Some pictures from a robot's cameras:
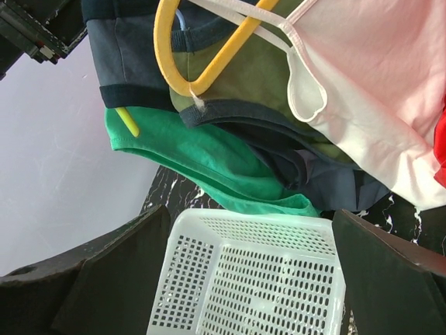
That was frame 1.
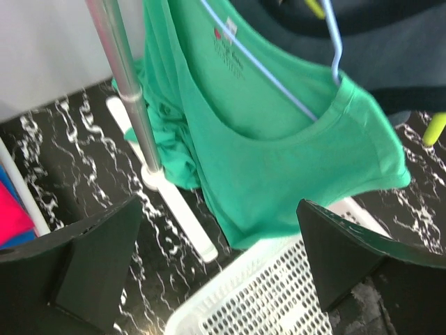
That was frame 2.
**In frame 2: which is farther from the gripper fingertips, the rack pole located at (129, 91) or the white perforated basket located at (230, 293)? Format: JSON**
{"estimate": "white perforated basket"}

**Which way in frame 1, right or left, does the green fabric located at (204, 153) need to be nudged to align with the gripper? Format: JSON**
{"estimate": "right"}

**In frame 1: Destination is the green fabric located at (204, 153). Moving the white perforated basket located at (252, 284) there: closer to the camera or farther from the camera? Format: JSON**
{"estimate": "closer"}

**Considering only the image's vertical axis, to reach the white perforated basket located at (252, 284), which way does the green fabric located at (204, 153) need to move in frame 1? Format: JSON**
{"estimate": "down"}

